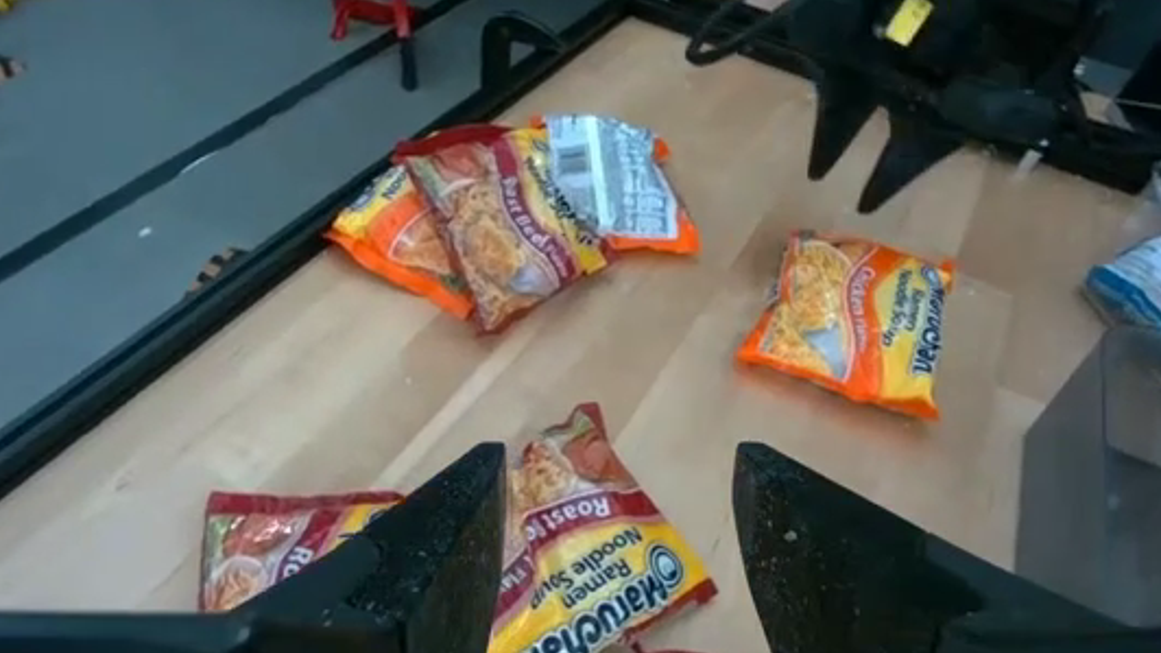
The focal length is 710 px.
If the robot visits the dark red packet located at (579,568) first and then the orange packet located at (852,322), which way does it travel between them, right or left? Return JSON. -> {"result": "right"}
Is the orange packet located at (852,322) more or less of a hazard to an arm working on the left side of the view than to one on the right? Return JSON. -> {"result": "less"}
